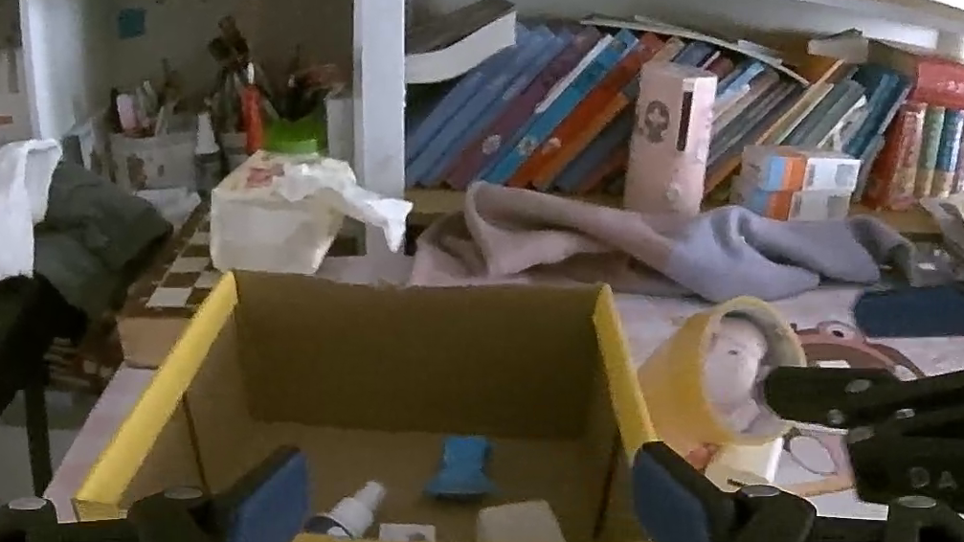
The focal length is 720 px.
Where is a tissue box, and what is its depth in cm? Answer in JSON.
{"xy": [280, 216], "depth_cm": 53.5}
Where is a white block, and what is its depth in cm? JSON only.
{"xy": [521, 523], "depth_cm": 36.7}
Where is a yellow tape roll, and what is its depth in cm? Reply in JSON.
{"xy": [721, 379], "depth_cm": 42.2}
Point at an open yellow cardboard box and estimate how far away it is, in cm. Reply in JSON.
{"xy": [414, 362], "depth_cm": 44.7}
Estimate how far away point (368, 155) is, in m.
0.691
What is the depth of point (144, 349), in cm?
51.8
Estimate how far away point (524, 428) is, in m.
0.467
